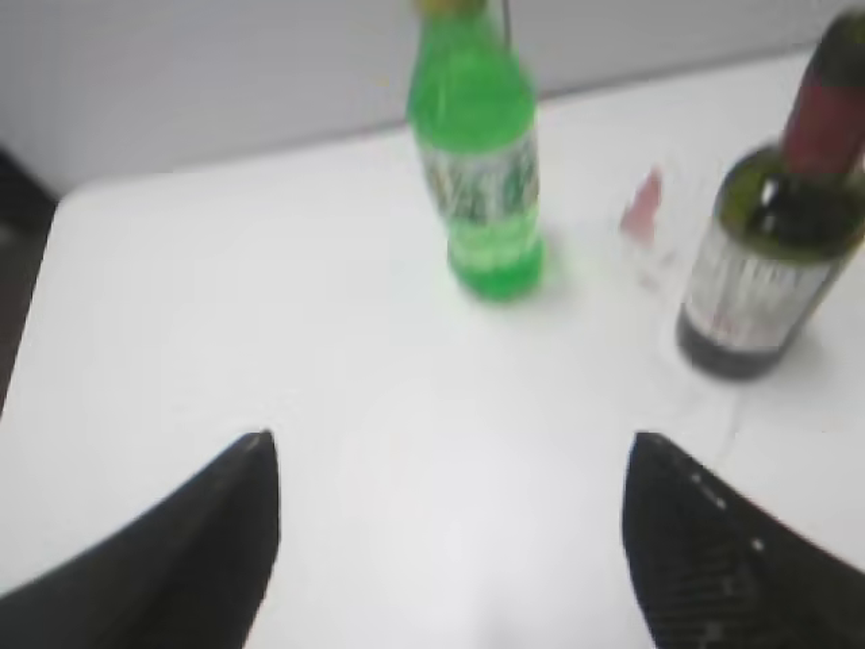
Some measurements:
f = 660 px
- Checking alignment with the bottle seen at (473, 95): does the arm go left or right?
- right
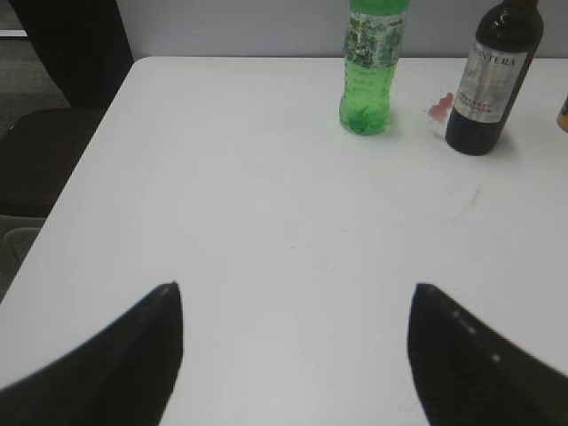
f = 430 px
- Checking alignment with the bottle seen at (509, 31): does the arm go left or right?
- right
